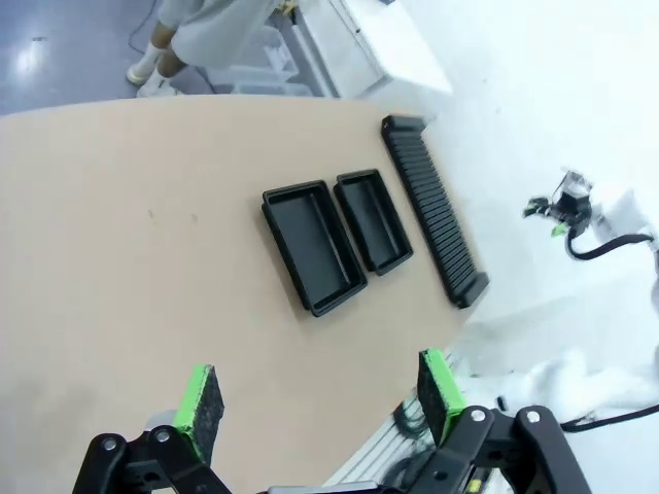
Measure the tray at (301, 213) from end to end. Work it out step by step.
Physical size ~ 18.8 cm
Edge pixels: (289, 186), (339, 303)
Apparent size = sqrt((339 - 289)**2 + (303 - 186)**2) = 127 px
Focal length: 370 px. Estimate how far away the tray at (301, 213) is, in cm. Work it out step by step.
Depth = focal length * physical size / apparent size = 370 * 18.8 / 127 = 54.8 cm
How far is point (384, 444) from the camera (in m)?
0.77
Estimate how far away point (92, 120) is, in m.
0.37
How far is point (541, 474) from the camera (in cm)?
7.1
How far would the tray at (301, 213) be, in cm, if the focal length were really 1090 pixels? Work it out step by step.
Depth = focal length * physical size / apparent size = 1090 * 18.8 / 127 = 161.4 cm
